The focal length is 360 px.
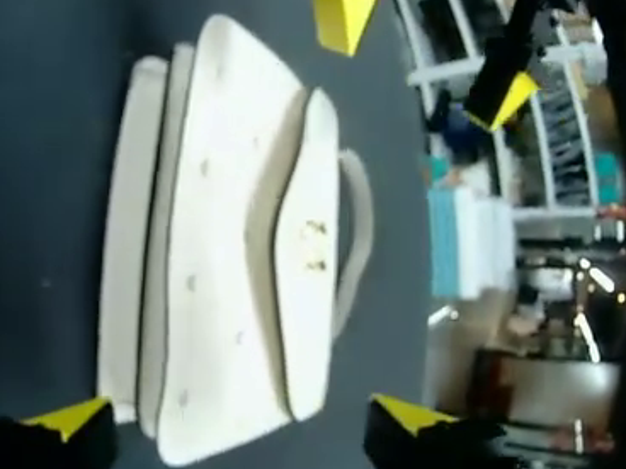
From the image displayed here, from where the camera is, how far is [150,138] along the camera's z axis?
6.34 inches

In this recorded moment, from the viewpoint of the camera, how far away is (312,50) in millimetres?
316

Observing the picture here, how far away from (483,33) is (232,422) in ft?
12.906

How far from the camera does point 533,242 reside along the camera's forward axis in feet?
9.197

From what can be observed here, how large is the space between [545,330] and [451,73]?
285.8cm

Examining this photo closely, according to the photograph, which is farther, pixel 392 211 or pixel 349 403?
pixel 392 211

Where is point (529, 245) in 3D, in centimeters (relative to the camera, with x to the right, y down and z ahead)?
(198.4, 5.0, 285.4)

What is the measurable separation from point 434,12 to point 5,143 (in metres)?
4.098

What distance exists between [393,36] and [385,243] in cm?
36.0

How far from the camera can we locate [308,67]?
308 millimetres

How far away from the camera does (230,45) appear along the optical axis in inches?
5.81

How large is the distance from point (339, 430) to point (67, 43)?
0.387m

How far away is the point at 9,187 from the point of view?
0.115 meters

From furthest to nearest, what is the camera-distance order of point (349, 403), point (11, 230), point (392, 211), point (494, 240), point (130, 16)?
1. point (494, 240)
2. point (392, 211)
3. point (349, 403)
4. point (130, 16)
5. point (11, 230)

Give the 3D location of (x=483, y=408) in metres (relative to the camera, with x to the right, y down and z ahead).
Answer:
(2.212, 2.026, 3.729)

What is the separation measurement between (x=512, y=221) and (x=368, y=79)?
1520 mm

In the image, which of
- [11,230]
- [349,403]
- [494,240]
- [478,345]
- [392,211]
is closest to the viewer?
[11,230]

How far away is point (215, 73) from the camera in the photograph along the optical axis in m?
0.139

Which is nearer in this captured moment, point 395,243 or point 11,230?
point 11,230

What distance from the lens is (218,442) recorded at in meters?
0.134

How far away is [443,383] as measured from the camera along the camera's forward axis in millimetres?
3575

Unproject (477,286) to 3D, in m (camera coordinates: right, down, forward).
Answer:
(0.816, 0.232, 1.636)

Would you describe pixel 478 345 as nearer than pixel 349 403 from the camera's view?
No
